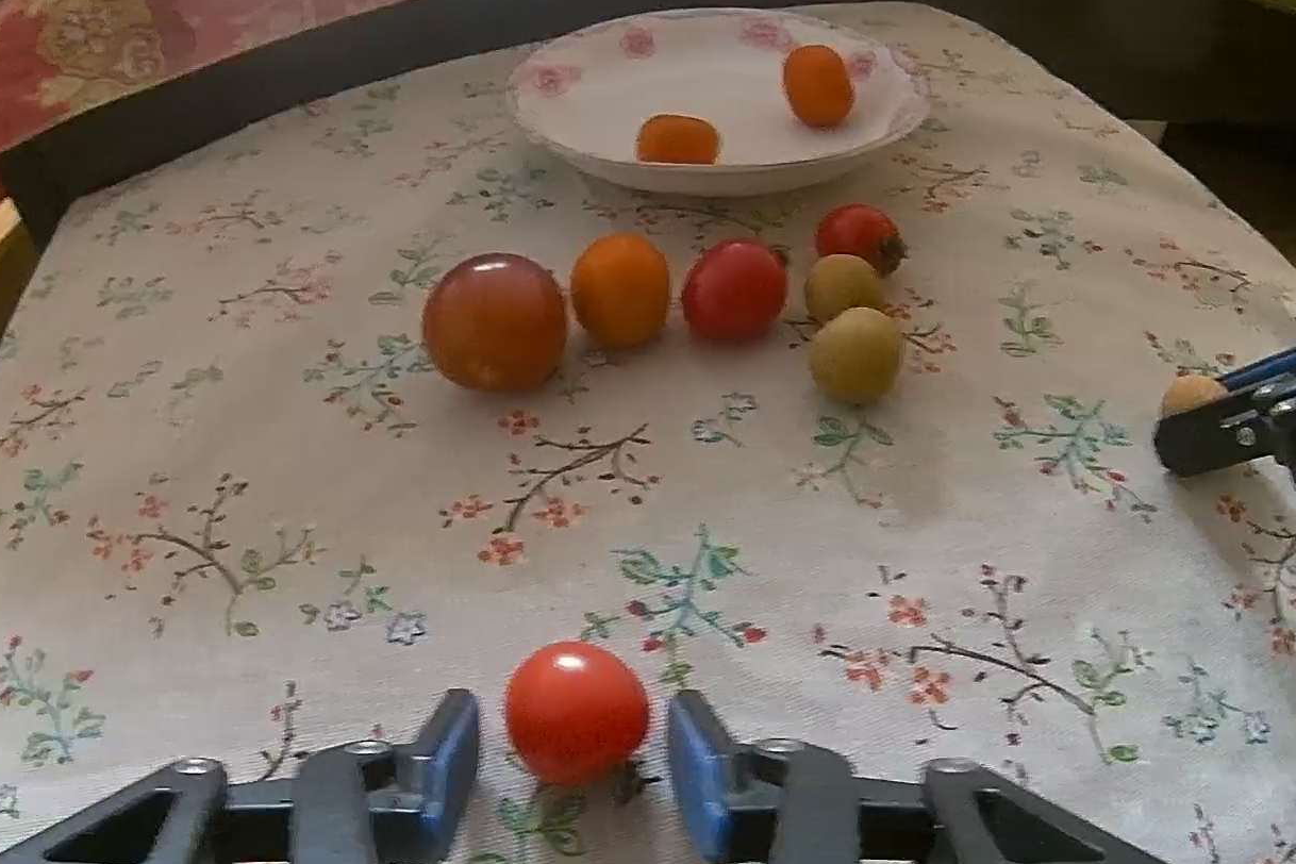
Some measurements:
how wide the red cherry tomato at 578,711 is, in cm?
Looks like 2.6 cm.
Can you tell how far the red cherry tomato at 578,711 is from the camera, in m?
Looks like 0.139 m.
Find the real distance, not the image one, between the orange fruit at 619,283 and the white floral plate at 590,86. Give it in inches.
I'd say 7.0 in.
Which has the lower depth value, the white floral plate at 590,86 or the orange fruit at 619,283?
Should be the orange fruit.
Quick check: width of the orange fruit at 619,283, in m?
Close to 0.030 m.
